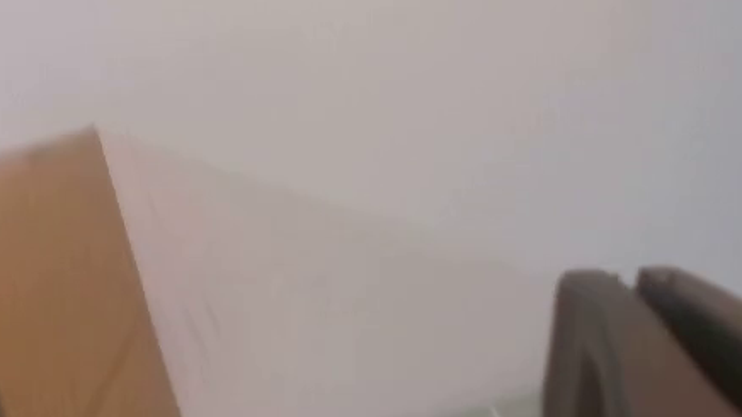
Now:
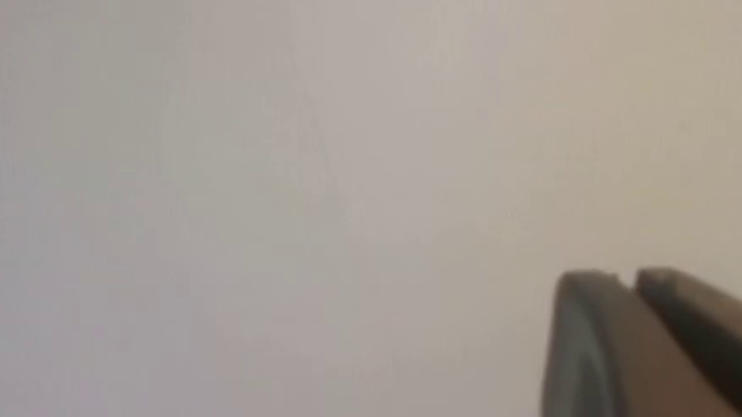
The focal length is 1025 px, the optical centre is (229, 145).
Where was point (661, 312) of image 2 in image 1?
on the gripper
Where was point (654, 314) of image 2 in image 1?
on the gripper
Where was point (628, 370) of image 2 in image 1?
on the gripper
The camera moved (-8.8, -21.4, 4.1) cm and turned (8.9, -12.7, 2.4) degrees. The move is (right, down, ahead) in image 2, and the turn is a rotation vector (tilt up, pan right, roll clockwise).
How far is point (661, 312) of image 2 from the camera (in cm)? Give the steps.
In image 1: it moves with the camera, so can't triangulate
Estimated depth ≈ 10.2 cm
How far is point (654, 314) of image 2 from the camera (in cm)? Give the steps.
In image 1: it moves with the camera, so can't triangulate
Estimated depth ≈ 10.2 cm
